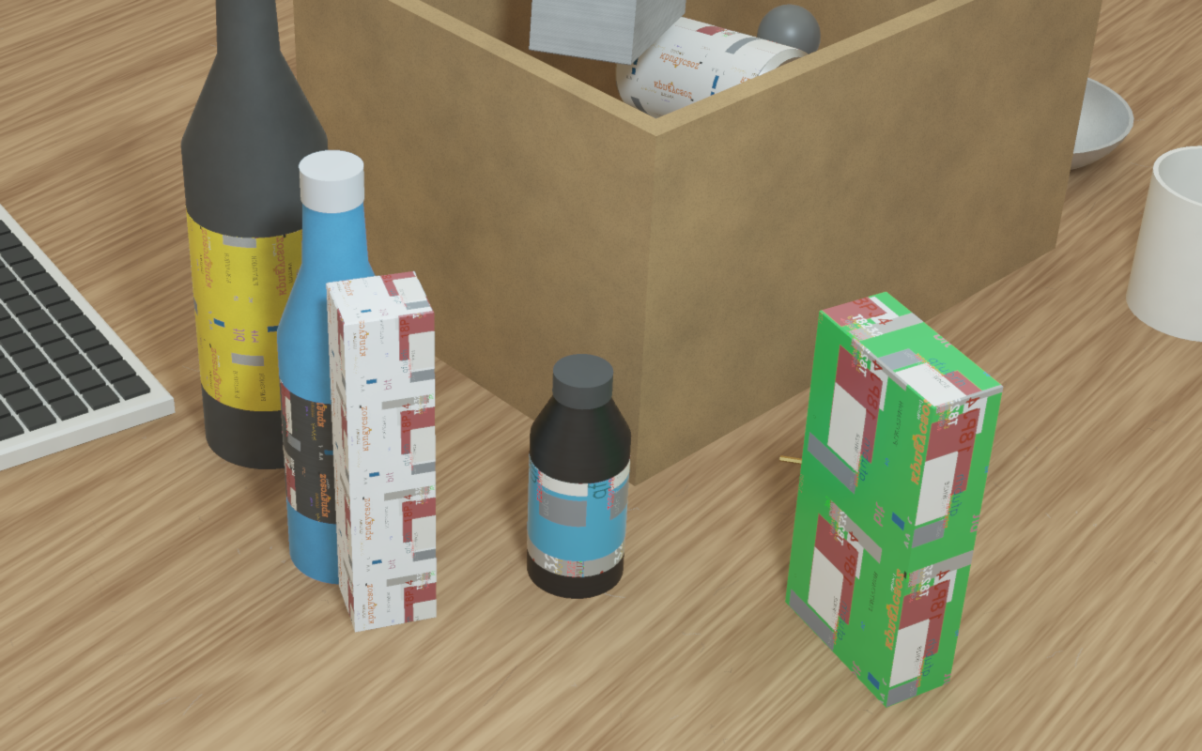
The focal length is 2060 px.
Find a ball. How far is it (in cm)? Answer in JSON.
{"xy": [791, 28], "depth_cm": 127.5}
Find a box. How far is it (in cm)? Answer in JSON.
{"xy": [383, 448], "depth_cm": 98.4}
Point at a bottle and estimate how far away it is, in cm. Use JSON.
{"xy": [578, 482], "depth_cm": 102.8}
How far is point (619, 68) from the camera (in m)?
1.299
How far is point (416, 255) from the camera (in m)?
1.226
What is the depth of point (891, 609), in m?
0.984
